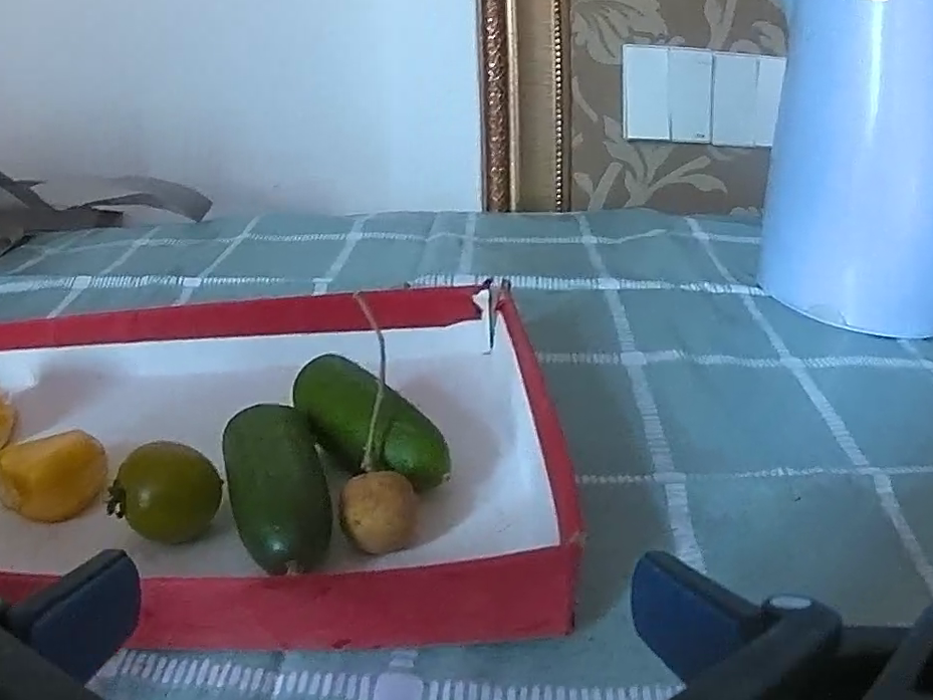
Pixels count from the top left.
### Which one, the brown stemmed fruit at (376,510) or the green round fruit at (166,490), is not the rightmost of the two?
the green round fruit

### If the brown stemmed fruit at (376,510) and the green round fruit at (166,490) traded places, would the green round fruit at (166,490) then be on the left or right of the brown stemmed fruit at (376,510) in the photo?
right

### Is there more horizontal room between the light blue kettle at (899,141) and the left edge of the photo than between it and the right edge?
yes

